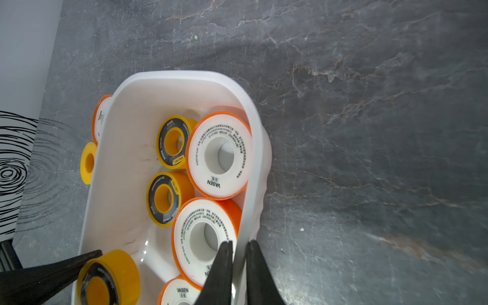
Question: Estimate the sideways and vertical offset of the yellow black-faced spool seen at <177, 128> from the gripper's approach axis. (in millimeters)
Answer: 67 millimeters left / 27 millimeters up.

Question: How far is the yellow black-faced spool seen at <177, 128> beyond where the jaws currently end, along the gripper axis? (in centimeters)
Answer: 10.9 centimeters.

